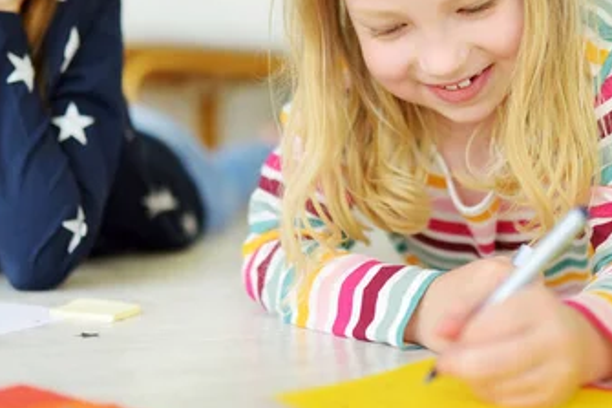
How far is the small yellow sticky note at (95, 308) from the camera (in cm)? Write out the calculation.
Edges: (53, 307), (140, 313)
Actual span ≈ 7.4 cm
Span in pixels = √((140 − 53)² + (313 − 307)²) = 87 px
Focal length ≈ 1140 px
Depth = focal length × actual span / span in pixels = 1140 × 7.4 / 87 = 97.0 cm
